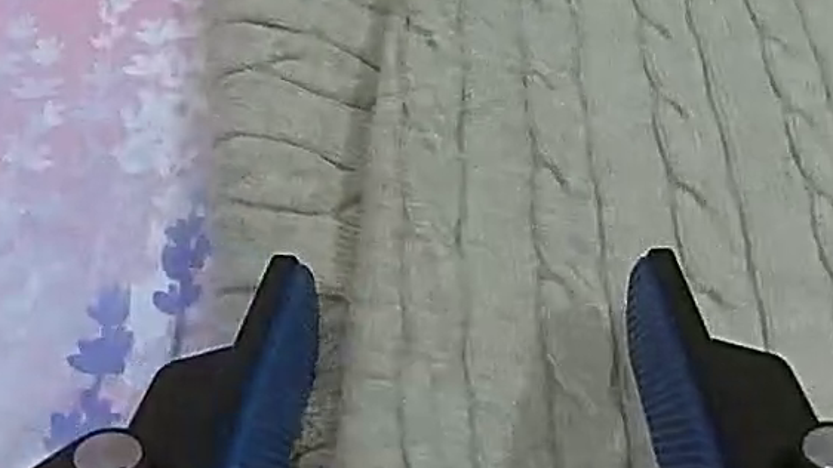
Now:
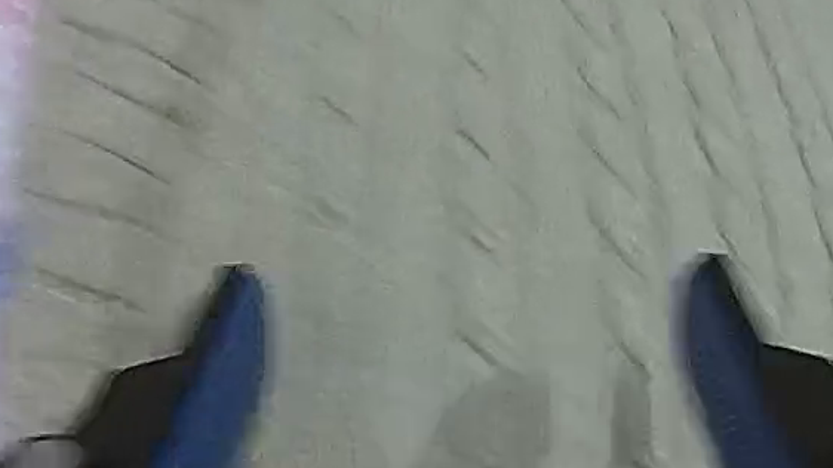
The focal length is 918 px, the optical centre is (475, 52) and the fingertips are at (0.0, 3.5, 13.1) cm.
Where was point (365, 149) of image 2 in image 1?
[555, 125]
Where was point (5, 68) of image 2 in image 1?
[175, 68]
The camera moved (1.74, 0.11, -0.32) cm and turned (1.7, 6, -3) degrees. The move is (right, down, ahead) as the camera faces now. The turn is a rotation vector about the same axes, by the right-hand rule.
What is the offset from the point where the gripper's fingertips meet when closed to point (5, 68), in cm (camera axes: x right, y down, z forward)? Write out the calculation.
Match in image 1: (175, 68)
Lens distortion: too large to triangulate
Depth by eye ≈ 16.2 cm
Right of the camera ≈ -9.2 cm
Down from the camera ≈ 0.3 cm
From the fingertips = (right, down, depth) − fingertips = (-9.2, 0.3, 16.2) − (0.0, 3.5, 13.1) = (-9.2, -3.2, 3.1) cm
Between the fingers? no
